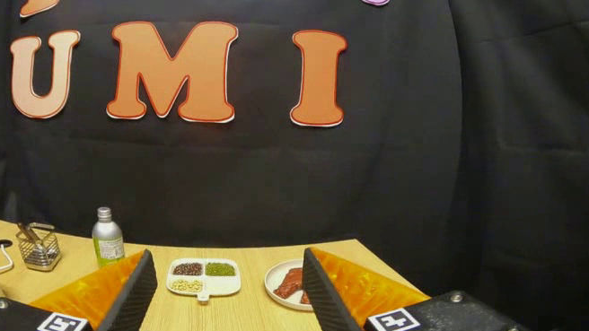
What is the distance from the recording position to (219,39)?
0.70 meters

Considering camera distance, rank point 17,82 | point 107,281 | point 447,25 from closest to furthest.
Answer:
1. point 107,281
2. point 17,82
3. point 447,25

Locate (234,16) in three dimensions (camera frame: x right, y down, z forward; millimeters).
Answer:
(-148, -472, 706)

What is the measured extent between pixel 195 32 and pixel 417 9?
29.86 inches

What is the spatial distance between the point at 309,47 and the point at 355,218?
60.3 centimetres

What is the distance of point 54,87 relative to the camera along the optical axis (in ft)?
2.08

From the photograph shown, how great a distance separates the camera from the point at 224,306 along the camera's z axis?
0.51 m

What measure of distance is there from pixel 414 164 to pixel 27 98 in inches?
50.52

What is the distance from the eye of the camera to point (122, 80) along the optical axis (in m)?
0.68

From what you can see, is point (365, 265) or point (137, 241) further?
point (137, 241)

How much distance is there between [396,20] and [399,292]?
3.181 feet

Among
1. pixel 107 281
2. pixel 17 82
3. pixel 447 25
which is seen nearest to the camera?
pixel 107 281

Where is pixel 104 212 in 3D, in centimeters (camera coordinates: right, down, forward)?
(-35.9, 11.6, 48.0)

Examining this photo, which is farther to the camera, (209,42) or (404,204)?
(404,204)

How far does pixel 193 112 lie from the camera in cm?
73.8

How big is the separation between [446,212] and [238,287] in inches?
31.28

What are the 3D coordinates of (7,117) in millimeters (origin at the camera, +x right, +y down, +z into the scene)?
(-964, -161, 634)

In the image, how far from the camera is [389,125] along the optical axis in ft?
2.85

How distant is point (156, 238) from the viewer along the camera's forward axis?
0.80 m

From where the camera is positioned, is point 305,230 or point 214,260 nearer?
point 214,260

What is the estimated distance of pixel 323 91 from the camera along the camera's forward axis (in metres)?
0.80

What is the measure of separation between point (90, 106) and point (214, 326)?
0.73m

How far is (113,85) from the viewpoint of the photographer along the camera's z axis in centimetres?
67.5
